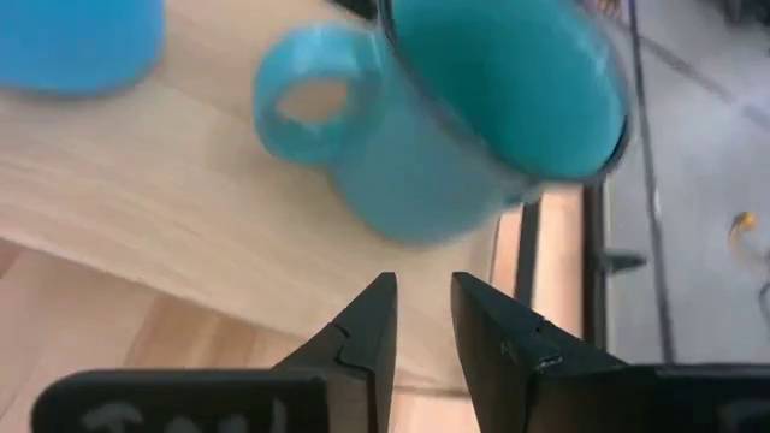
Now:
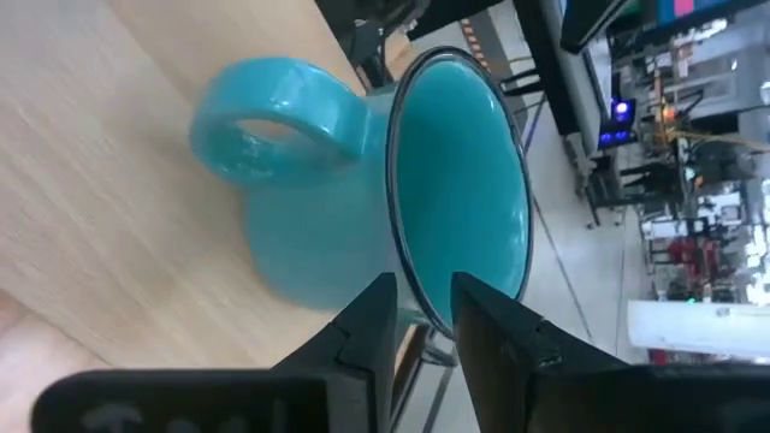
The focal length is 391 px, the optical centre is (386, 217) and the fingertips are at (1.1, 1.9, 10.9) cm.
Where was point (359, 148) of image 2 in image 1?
[377, 68]
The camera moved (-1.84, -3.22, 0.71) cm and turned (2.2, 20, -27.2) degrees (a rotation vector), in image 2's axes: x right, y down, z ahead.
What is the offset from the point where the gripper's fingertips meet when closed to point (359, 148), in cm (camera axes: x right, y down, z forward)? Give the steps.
In image 1: (377, 68)
Lens distortion: small
With the camera's turn undone = (377, 68) rotated by (-2.2, -20, 27.2) degrees = (310, 59)
Parallax in y = 59 - 148 = -89 px
Pixels from centre = 59 - 217 = -158 px
Depth = (focal length * move down - pixels from centre * move ahead) / parallax = (391 * (-3.22) - (-158) * 0.71) / (-89) = (-1259.02 - (-112.18)) / (-89) = -1146.84 / (-89) = 12.9 cm
Right of the camera = (x - centre x) * depth / focal length = (359 - 386) * 12.9 / 391 = -0.9 cm
Down from the camera = (y - centre y) * depth / focal length = (148 - 217) * 12.9 / 391 = -2.3 cm
From the fingertips = (right, down, depth) - fingertips = (-0.9, -2.3, 12.9) - (1.1, 1.9, 10.9) = (-2.0, -4.2, 2.0) cm
Would closing now pinch that exact spot? no
